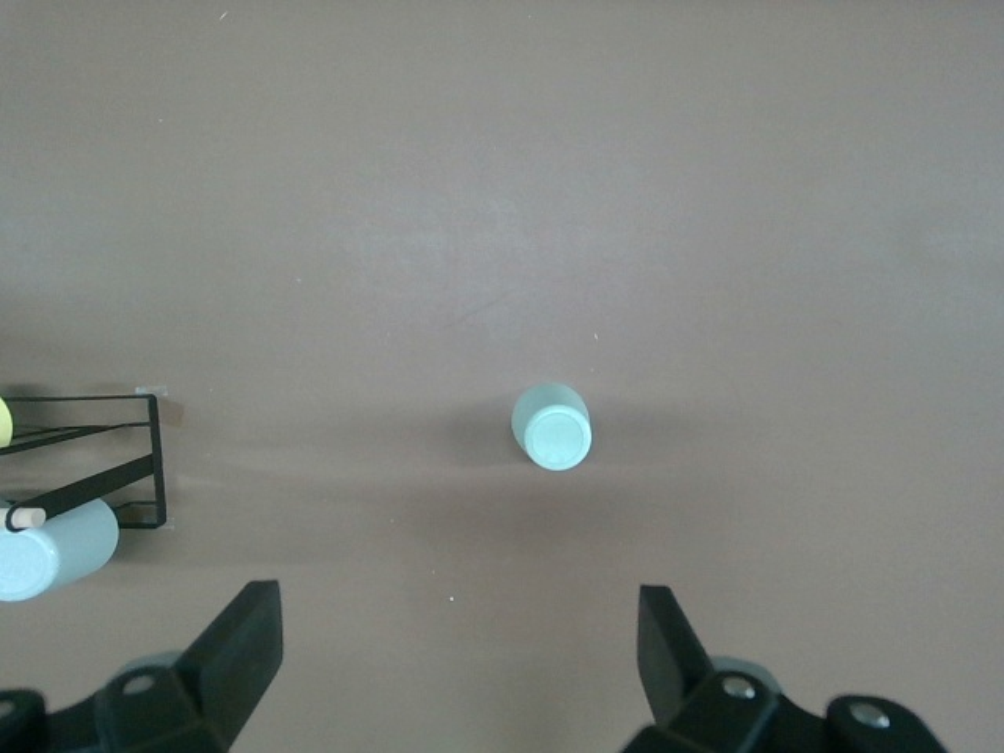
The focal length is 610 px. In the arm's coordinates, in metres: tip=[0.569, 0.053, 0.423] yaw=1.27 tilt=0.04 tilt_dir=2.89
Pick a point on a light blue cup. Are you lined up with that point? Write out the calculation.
Light blue cup: pixel (54, 556)
Going straight down, the gripper lands at: (491, 408)
Offset right in the picture ≈ -0.320 m
Offset up in the picture ≈ -0.089 m
Picture right, in the arm's axes = (cos(yaw), sin(yaw)) = (cos(1.27), sin(1.27)) = (0.296, 0.955)
Picture up, in the arm's axes = (-sin(yaw), cos(yaw)) = (-0.955, 0.296)
Move = offset right · picture right + offset up · picture up = -0.320 · (0.296, 0.955) + (-0.089) · (-0.955, 0.296) = (-0.010, -0.332) m
Goal = tip + move = (0.569, 0.053) + (-0.010, -0.332) = (0.559, -0.279) m
Distance to move = √((-0.010)² + (-0.332)²) = 0.332 m
Lined up (within 0.02 m)? 0.332 ≥ 0.02, so no
